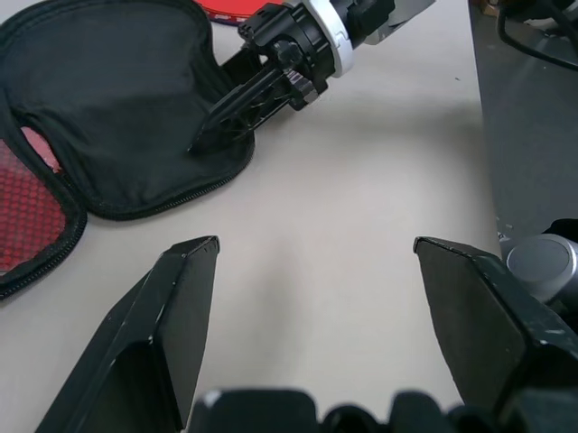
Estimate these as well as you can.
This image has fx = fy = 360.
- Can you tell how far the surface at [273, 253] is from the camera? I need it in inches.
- around 7.8 in
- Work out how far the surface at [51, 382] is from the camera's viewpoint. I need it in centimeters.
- around 14.6 cm
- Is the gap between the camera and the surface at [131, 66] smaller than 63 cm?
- yes
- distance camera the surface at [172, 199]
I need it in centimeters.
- around 20.7 cm
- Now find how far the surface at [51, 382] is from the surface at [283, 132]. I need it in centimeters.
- around 19.8 cm
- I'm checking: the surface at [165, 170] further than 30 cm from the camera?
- no
